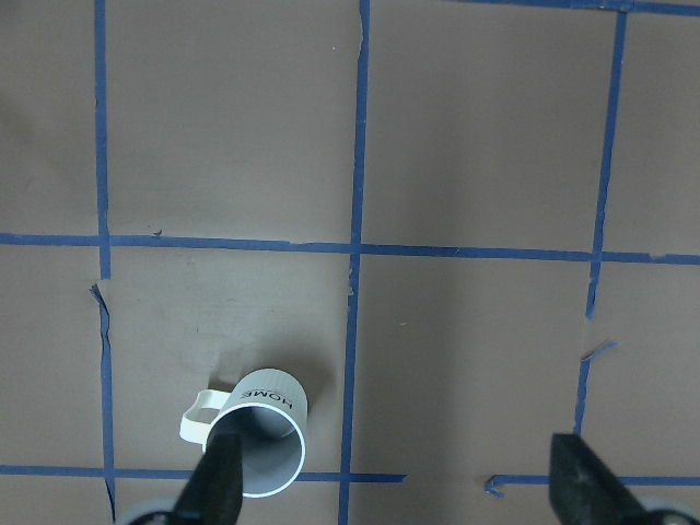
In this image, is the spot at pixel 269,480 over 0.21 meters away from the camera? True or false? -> True
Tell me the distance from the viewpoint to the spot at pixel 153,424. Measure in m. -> ~0.51 meters
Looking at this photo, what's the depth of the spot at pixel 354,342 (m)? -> ~0.51 meters
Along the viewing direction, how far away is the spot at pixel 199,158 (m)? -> ~0.48 meters
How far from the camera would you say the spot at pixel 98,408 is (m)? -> ~0.51 meters
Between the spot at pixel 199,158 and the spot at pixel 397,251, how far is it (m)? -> ~0.21 meters
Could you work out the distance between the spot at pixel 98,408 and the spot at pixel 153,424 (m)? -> ~0.06 meters
